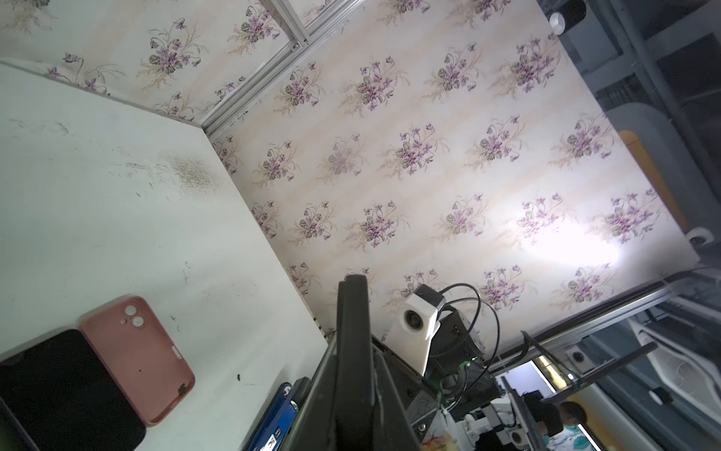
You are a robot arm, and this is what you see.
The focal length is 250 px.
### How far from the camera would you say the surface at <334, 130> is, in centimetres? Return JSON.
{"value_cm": 77.4}

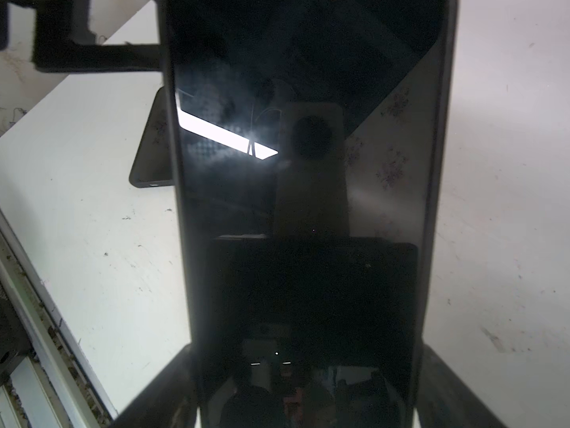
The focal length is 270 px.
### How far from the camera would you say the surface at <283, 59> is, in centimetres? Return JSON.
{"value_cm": 7.0}

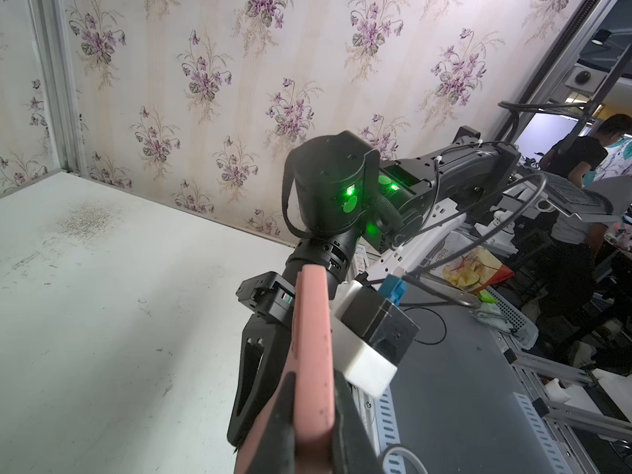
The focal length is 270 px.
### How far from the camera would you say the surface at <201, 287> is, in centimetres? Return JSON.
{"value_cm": 54.9}

